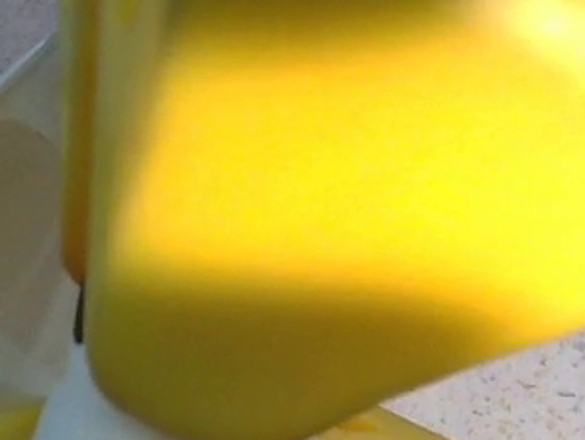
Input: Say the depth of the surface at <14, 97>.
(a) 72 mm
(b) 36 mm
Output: (a) 72 mm
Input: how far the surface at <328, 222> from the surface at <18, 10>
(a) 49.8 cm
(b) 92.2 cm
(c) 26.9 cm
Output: (a) 49.8 cm
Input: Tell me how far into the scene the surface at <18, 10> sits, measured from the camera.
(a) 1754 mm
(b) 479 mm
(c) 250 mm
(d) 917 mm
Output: (b) 479 mm
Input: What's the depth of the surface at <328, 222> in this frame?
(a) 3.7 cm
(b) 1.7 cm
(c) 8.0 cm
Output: (a) 3.7 cm
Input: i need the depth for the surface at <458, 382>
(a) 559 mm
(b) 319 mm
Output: (b) 319 mm
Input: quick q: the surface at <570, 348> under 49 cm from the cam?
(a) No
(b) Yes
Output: (b) Yes
